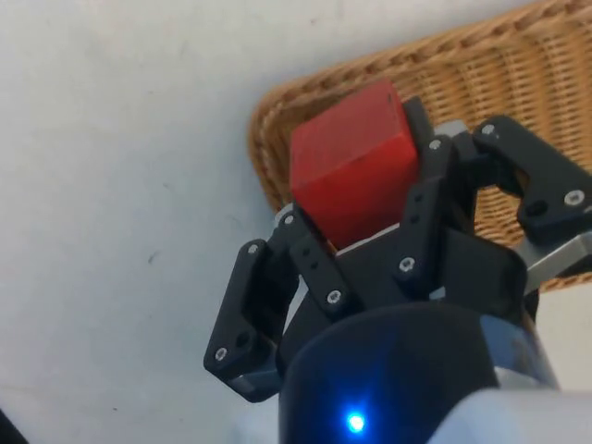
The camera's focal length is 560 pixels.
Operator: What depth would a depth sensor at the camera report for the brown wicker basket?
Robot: Roughly 343 millimetres.
